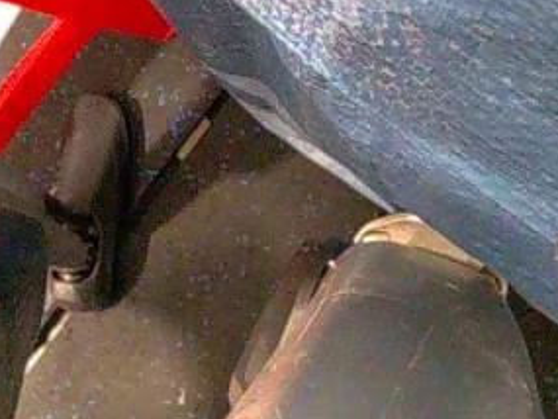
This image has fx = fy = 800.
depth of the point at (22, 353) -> 86 mm.
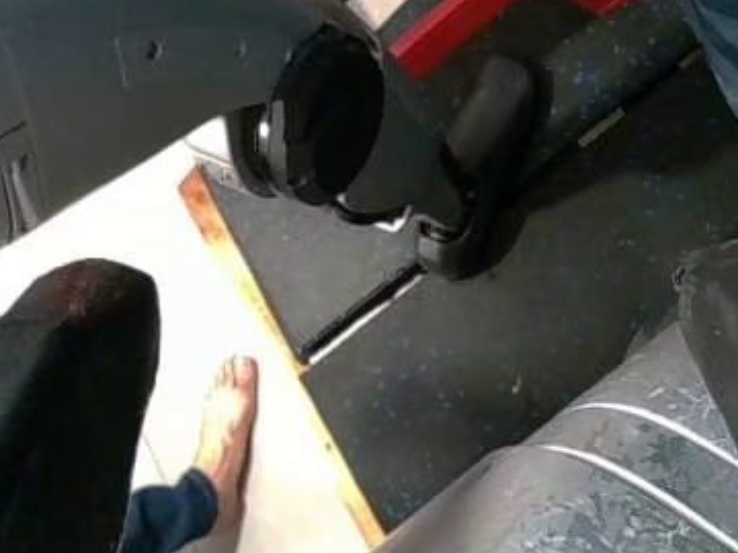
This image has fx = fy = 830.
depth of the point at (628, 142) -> 672 mm.
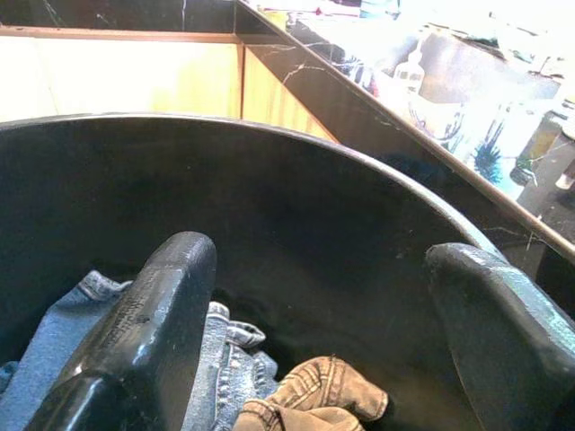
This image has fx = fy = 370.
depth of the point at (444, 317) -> 94 mm.
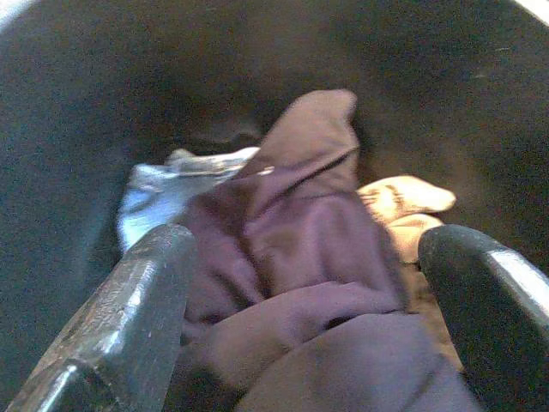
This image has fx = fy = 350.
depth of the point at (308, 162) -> 279 mm.
